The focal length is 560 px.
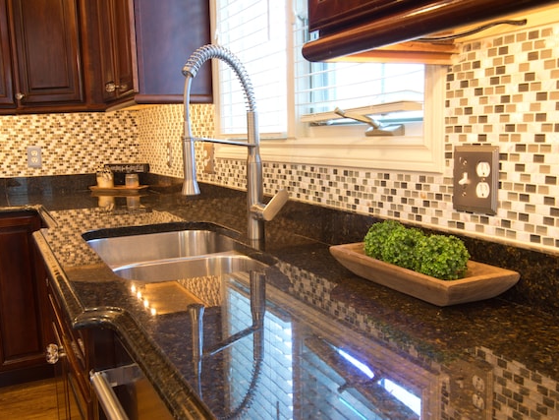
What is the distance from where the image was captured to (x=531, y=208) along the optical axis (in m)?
1.00

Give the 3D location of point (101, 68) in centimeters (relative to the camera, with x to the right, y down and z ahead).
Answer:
(-91, -73, 287)

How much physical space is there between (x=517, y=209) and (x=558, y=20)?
328 mm

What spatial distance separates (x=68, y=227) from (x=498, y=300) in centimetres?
150

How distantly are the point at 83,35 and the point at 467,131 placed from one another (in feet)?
8.16

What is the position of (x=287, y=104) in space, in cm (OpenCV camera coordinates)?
(3, -35, 189)

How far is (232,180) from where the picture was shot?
94.0 inches

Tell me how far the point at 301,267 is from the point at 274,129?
79 centimetres

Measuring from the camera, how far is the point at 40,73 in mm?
3091

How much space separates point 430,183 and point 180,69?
1.50 metres

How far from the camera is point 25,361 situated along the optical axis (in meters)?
2.85

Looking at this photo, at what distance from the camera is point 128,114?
3.66 metres

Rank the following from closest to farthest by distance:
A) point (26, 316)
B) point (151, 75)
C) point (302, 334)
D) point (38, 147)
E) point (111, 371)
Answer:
point (302, 334)
point (111, 371)
point (151, 75)
point (26, 316)
point (38, 147)

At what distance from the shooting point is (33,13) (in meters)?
3.03

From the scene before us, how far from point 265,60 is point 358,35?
1359 mm

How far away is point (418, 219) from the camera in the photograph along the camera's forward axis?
128 centimetres

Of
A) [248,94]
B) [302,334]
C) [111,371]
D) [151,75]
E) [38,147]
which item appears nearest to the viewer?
[302,334]

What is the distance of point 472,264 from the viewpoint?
3.49ft

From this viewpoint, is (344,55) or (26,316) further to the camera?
(26,316)

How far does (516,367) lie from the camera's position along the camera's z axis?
2.47 ft

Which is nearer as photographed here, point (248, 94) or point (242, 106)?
point (248, 94)

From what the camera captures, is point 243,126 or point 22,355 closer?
point 243,126

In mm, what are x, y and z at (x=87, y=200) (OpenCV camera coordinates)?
(-1025, -53, 2991)
